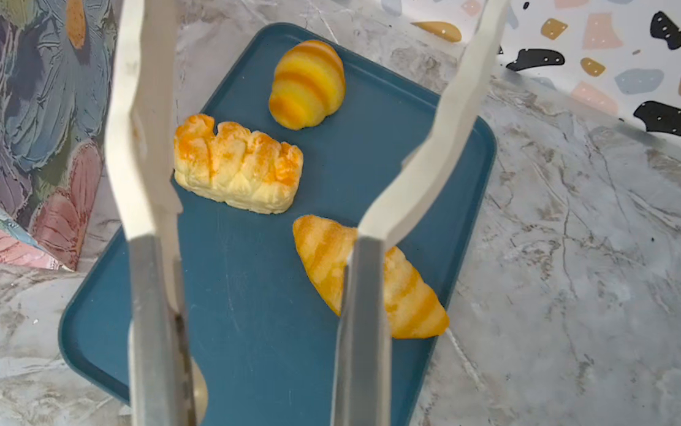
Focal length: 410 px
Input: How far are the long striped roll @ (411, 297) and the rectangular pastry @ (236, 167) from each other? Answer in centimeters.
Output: Approximately 16.5cm
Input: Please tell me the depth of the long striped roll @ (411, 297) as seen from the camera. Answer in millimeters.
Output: Approximately 322mm
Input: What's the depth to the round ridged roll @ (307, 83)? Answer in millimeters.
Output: Approximately 384mm
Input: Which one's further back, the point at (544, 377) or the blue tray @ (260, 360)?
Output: The point at (544, 377)
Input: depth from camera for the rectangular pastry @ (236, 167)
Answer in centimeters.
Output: Approximately 32.4cm
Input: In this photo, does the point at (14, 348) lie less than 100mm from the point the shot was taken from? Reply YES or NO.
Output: NO
